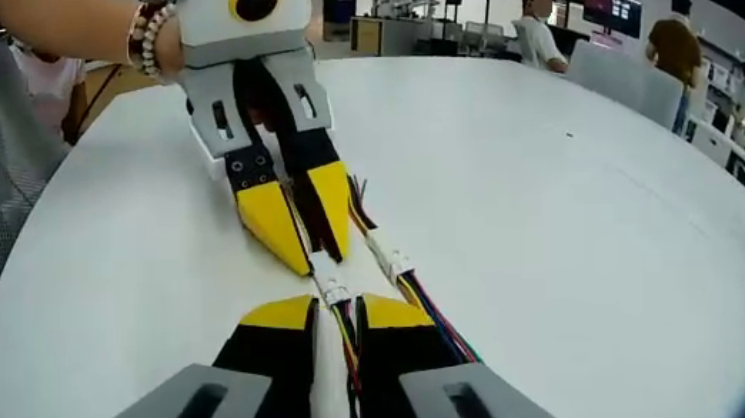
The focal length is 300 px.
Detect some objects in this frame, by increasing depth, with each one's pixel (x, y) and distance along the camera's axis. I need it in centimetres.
- beaded bracelet: [150, 67], 19.0 cm
- computer monitor: [564, 39], 324.8 cm
- gray mesh chair: [493, 34], 425.2 cm
- gray mesh chair: [473, 33], 446.6 cm

